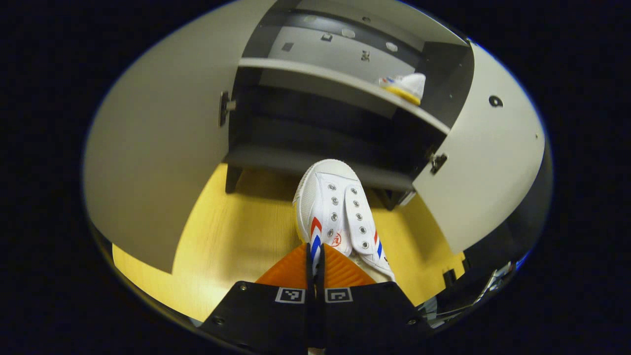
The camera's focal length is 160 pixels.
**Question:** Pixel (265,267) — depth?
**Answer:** It's about 23.0 cm away.

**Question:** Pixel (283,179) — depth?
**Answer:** It's about 42.1 cm away.

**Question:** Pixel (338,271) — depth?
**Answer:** It's about 8.9 cm away.

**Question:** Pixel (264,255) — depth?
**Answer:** It's about 25.0 cm away.

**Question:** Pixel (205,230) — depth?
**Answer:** It's about 24.2 cm away.

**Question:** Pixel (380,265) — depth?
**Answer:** It's about 12.8 cm away.

